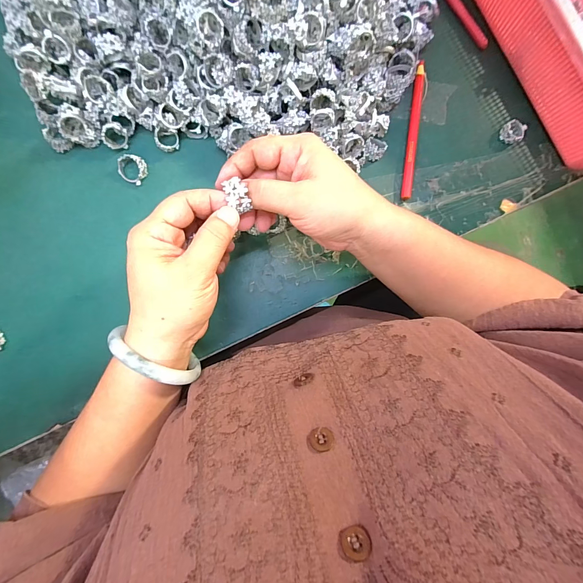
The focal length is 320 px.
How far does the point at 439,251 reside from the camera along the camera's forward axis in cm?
24.1

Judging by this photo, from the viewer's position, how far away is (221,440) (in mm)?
175

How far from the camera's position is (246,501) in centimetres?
15.0

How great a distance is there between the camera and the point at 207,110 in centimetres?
29.1

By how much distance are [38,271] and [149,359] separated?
175 millimetres

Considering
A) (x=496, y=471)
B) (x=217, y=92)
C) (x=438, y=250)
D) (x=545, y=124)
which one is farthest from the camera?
(x=545, y=124)

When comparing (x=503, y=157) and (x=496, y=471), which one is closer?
(x=496, y=471)

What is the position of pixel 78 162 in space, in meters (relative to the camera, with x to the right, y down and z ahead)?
(-0.201, -0.122, 0.300)

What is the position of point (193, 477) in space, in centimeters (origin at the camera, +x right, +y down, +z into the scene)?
(-5.0, 9.6, 16.3)

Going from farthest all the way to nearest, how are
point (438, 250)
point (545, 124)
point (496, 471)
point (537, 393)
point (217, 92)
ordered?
point (545, 124) > point (217, 92) > point (438, 250) > point (537, 393) > point (496, 471)

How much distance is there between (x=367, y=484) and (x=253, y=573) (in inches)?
2.44

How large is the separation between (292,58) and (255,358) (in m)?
0.253

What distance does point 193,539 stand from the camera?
5.64 inches

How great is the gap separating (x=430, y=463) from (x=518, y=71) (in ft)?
1.271

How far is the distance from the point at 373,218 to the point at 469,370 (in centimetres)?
11.2

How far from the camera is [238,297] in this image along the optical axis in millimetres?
309

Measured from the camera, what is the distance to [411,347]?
0.198 metres

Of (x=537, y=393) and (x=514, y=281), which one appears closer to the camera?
(x=537, y=393)

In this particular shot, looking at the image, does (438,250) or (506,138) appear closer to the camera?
(438,250)

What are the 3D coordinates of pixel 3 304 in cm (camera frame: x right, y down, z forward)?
(-26.4, 1.2, 29.1)

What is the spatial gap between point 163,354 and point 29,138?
0.856 feet

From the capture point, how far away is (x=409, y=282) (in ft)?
0.859

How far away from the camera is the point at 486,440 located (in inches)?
5.88
